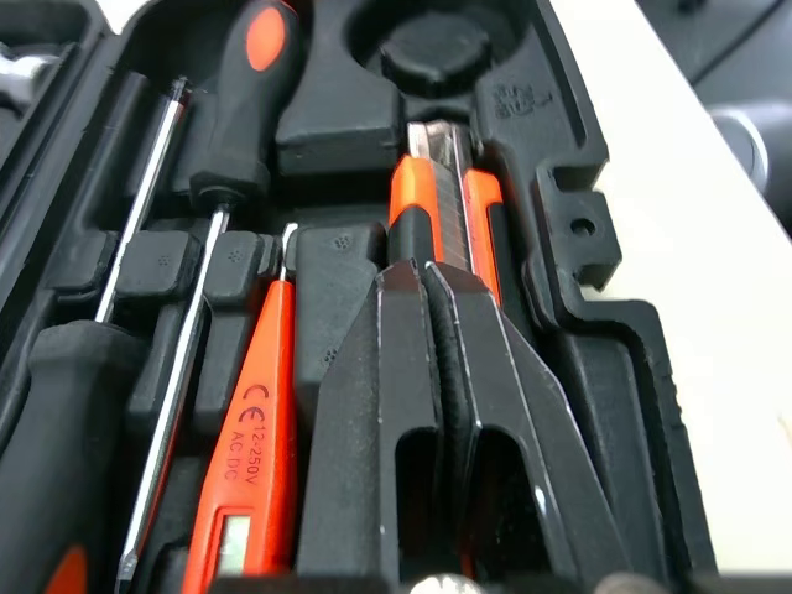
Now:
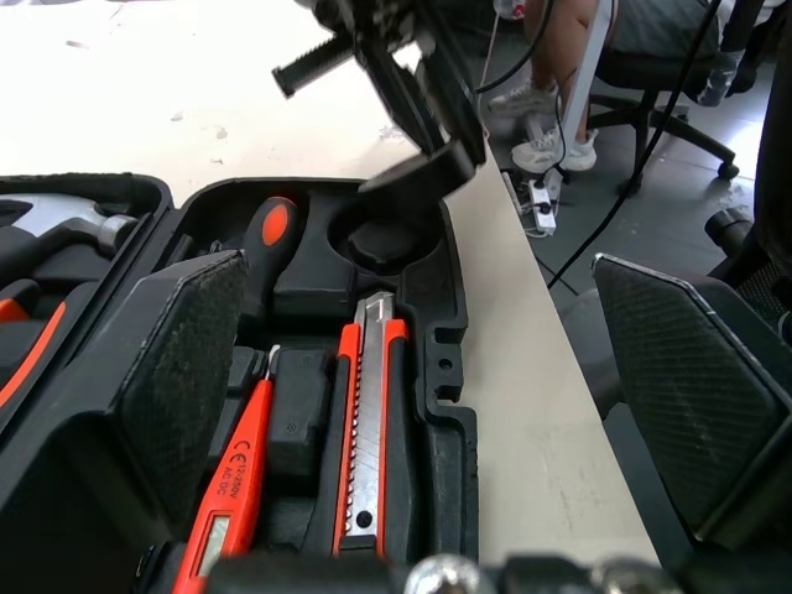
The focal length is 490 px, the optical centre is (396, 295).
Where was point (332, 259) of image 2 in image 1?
[360, 79]
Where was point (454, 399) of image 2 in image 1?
[599, 288]
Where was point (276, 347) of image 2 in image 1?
[291, 227]
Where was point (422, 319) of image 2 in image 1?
[525, 158]
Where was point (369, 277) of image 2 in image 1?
[422, 105]
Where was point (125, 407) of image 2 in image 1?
on the gripper
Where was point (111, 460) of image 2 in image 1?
on the gripper
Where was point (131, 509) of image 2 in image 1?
on the gripper
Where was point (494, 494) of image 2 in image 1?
hidden
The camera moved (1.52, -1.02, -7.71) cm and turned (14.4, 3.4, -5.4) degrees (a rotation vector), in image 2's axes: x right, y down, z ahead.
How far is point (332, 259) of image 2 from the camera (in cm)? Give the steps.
Match in image 1: (360, 79)
Lens distortion: small
Corrected for the turn = (360, 79) rotated by (-14.4, -3.4, 5.4) degrees = (348, 210)
Shift in y = 210 - 259 = -49 px
Pixels from centre = 210 - 295 = -85 px
Depth = (focal length × move down - pixels from centre × move ahead) / shift = (490 × (-1.02) - (-85) × (-7.71)) / (-49) = (-499.8 - 655.35) / (-49) = -1155.15 / (-49) = 23.6 cm
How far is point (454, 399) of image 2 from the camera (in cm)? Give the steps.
Match in image 1: (599, 288)
Lens distortion: small
Corrected for the turn = (599, 288) rotated by (-14.4, -3.4, 5.4) degrees = (566, 430)
Shift in x = 566 - 454 = 112 px
Pixels from centre = 566 - 396 = 170 px
Depth = (focal length × move right - pixels from centre × move ahead) / shift = (490 × 1.52 - 170 × (-7.71)) / 112 = (744.8 - (-1310.7)) / 112 = 2055.5 / 112 = 18.4 cm
